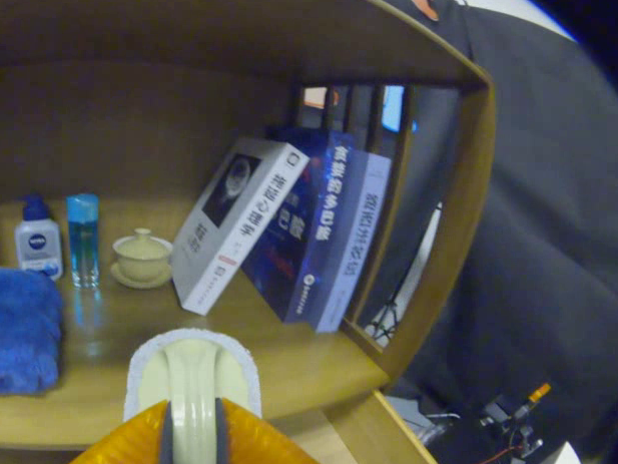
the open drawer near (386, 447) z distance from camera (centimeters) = 28.9
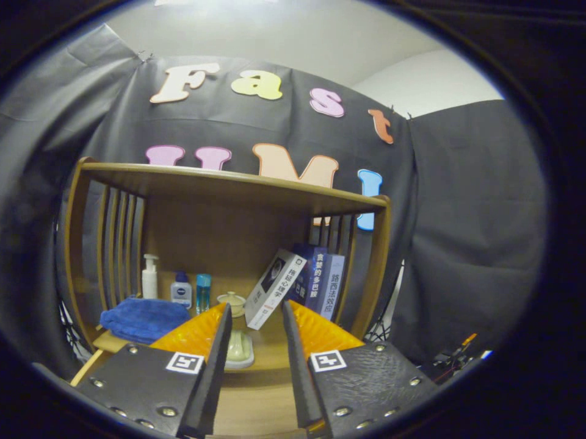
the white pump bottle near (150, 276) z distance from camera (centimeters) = 42.0
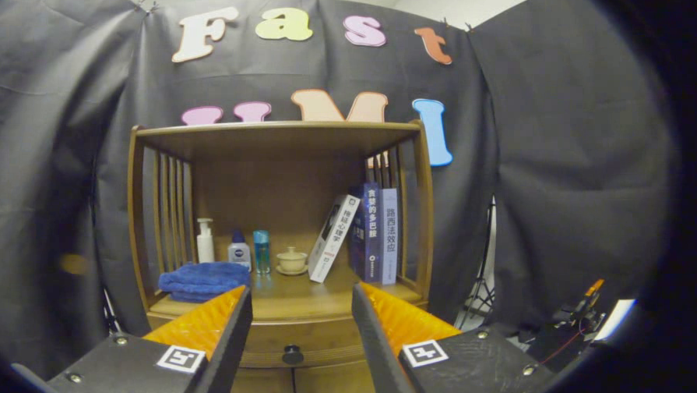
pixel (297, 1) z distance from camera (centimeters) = 80.5
